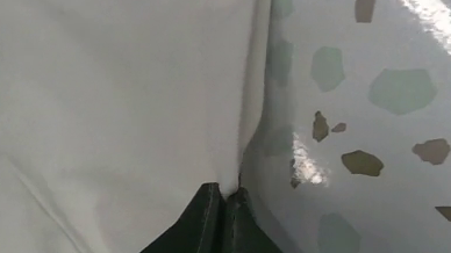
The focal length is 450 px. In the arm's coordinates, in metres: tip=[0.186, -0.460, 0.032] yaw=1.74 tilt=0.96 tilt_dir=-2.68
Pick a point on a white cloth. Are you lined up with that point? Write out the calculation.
White cloth: pixel (42, 143)
Going straight down, the gripper lands at: (248, 190)
Offset right in the picture ≈ -0.096 m
Offset up in the picture ≈ 0.017 m
Picture right, in the arm's axes = (cos(yaw), sin(yaw)) = (cos(1.74), sin(1.74)) = (-0.168, 0.986)
Picture up, in the arm's axes = (-sin(yaw), cos(yaw)) = (-0.986, -0.168)
Move = offset right * picture right + offset up * picture up = -0.096 * (-0.168, 0.986) + 0.017 * (-0.986, -0.168) = (-0.001, -0.098) m
New position = tip + move = (0.186, -0.460) + (-0.001, -0.098) = (0.185, -0.558) m
Distance to move = sqrt((-0.001)^2 + (-0.098)^2) = 0.098 m
Lined up (within 0.02 m)? 0.098 >= 0.02, so no
